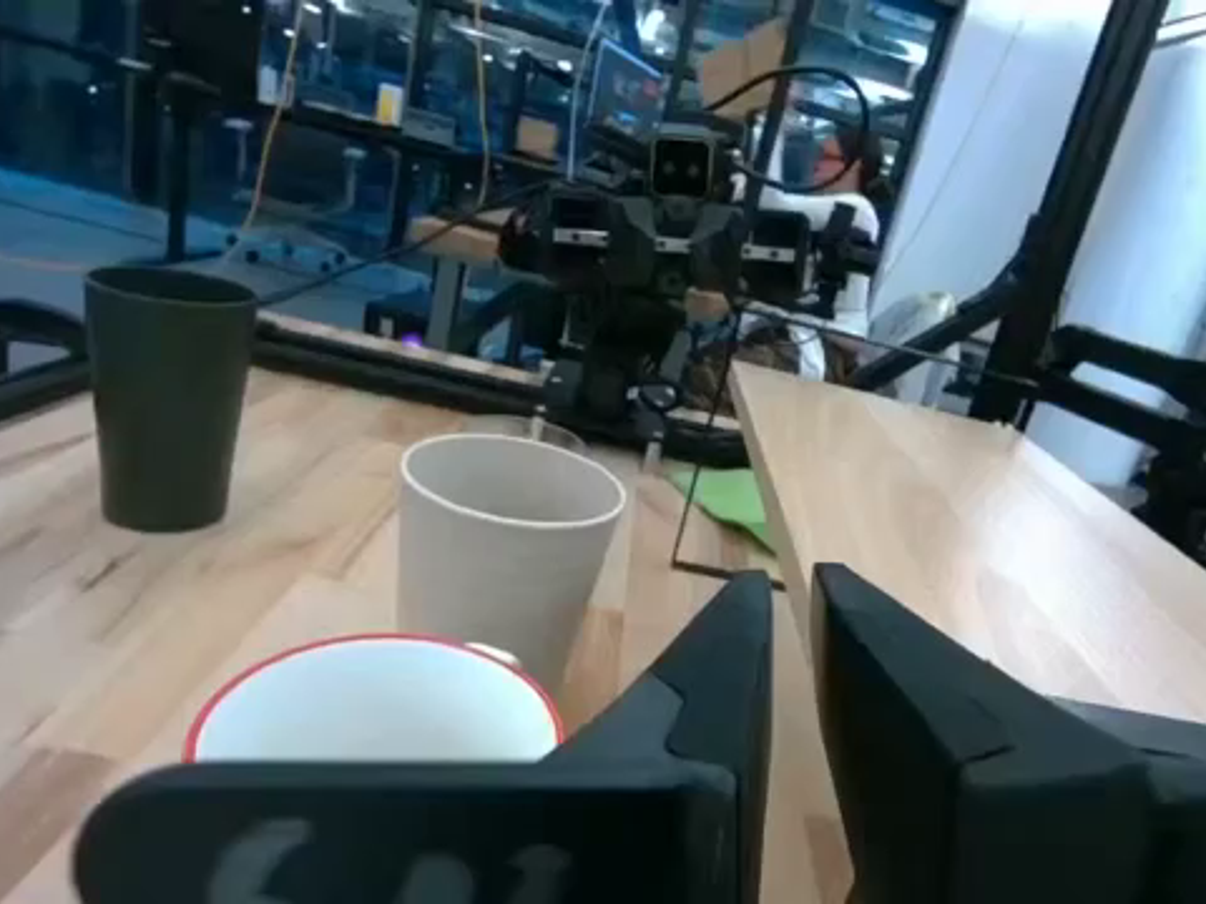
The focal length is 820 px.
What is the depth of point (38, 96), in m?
3.756
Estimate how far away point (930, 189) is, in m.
4.253
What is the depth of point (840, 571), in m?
0.103
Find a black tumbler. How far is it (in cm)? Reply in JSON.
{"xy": [169, 317], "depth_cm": 39.8}
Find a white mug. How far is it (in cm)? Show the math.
Position in the image: (370, 699)
Opposite edges: (209, 698), (548, 698)
Span in pixels = 548 - 209 = 339 px
Actual span: about 7.8 cm
Depth = focal length * actual span / span in pixels = 820 * 7.8 / 339 = 18.9 cm
